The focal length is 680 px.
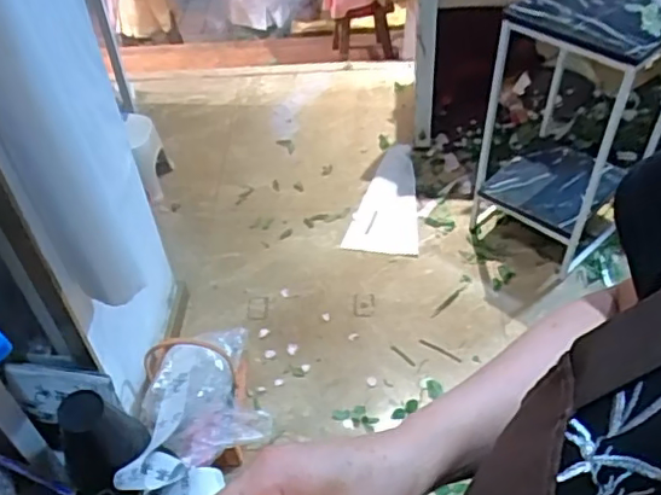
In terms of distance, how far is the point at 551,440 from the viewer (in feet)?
0.901

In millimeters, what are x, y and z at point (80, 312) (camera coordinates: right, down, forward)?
(-443, 114, 1172)

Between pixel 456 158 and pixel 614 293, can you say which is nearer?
pixel 614 293

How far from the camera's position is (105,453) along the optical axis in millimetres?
1237

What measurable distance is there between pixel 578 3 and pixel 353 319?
2.727 feet

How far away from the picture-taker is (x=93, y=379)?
1.229 meters

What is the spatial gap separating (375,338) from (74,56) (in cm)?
92.2

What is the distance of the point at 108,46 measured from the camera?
2.153 m

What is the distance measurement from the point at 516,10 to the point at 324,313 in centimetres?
78.4

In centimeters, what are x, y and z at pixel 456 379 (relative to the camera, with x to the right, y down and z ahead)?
(29.1, 31.0, 158.4)

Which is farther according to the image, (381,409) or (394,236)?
(394,236)

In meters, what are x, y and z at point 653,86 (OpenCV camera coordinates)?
(0.949, -0.467, 2.163)

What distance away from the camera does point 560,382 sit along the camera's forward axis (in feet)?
0.960

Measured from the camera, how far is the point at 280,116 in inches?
91.78

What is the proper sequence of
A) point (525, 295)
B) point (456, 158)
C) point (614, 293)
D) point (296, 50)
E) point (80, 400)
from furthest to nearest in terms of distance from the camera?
point (296, 50) > point (456, 158) > point (525, 295) > point (80, 400) > point (614, 293)

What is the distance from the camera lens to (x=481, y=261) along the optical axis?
1.820 meters

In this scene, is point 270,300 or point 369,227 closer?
point 270,300

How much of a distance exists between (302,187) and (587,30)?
88.1cm

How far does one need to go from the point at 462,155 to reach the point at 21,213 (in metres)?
1.433

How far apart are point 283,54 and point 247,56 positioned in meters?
0.147

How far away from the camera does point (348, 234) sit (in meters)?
1.922

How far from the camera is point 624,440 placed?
24.0cm

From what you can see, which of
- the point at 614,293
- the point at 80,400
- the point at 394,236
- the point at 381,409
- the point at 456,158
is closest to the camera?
the point at 614,293
